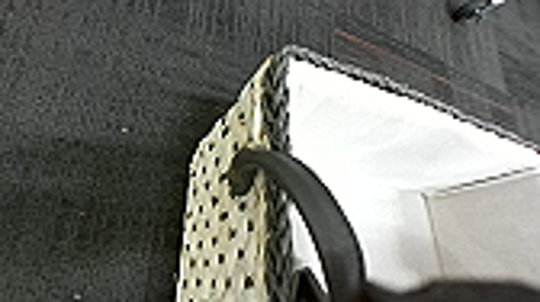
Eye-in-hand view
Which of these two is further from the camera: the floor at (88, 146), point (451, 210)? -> point (451, 210)
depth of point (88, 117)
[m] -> 0.280
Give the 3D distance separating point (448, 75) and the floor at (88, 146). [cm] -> 72.8
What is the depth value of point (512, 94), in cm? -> 81.8
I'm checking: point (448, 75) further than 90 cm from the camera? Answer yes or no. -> No.
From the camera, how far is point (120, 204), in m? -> 0.276
